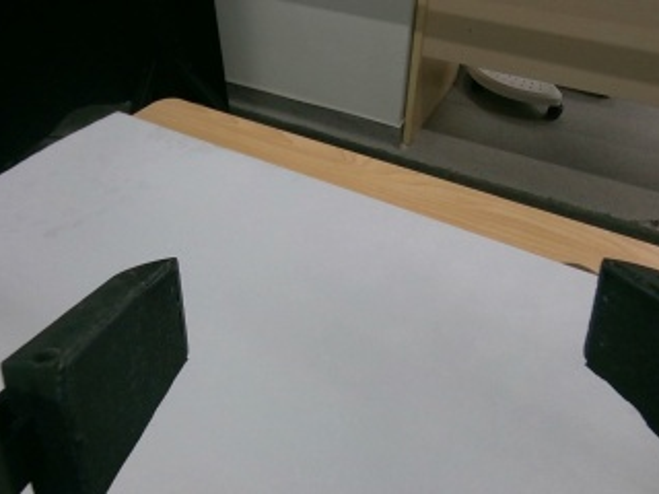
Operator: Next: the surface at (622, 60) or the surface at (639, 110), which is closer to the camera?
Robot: the surface at (622, 60)
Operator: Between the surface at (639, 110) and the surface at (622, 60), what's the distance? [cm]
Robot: about 78.4 cm
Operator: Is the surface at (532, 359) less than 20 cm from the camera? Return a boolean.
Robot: false
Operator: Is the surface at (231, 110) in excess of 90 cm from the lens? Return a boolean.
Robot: true
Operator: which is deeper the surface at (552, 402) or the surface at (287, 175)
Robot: the surface at (287, 175)
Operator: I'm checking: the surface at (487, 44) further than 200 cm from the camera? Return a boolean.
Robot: false
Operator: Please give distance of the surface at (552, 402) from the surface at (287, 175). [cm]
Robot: about 30.7 cm
